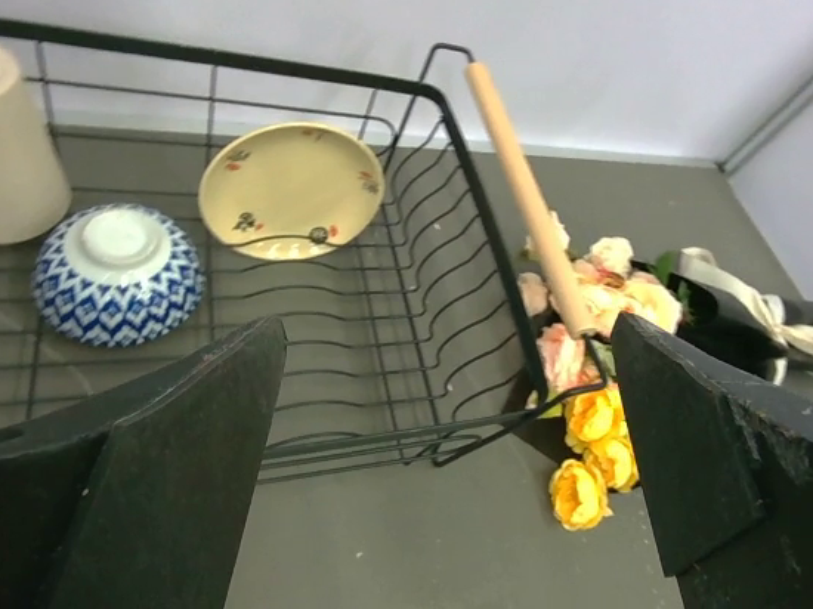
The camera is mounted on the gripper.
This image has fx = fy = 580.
Would turning the camera left reduce the error in centring the blue-patterned bowl @ (117, 280)? Answer: yes
Suppose you stand behind the camera facing the same way. Which shoulder, right or left, is the blue-patterned bowl @ (117, 280) farther from? Answer: right
